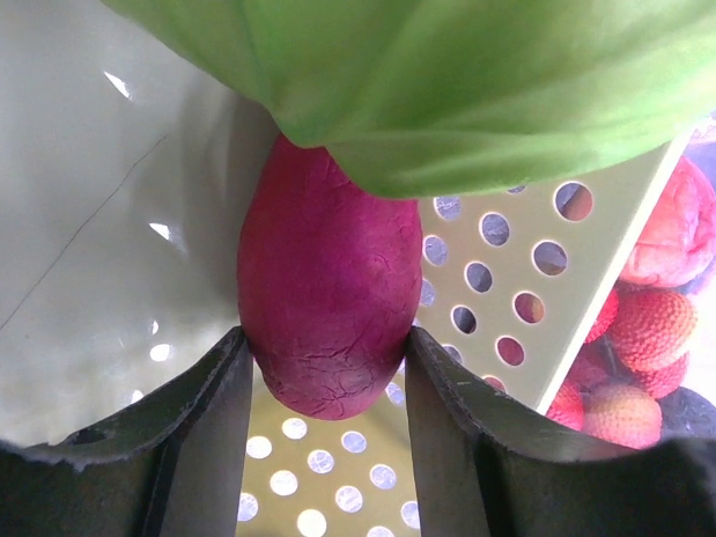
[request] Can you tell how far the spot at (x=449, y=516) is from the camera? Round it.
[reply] 8 centimetres
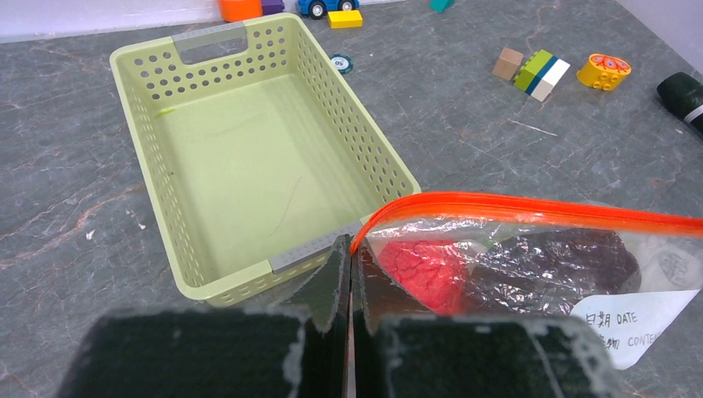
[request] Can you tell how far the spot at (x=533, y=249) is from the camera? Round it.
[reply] 18 centimetres
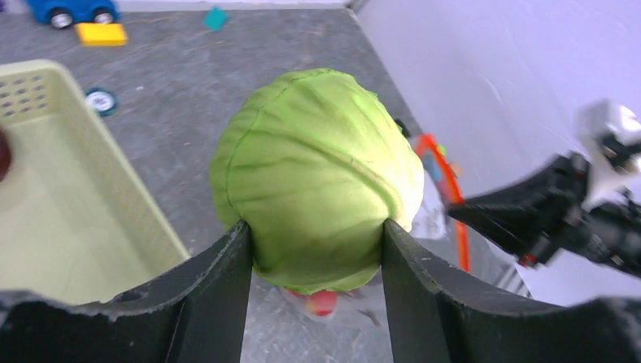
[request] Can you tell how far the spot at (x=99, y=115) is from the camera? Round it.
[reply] 43 centimetres
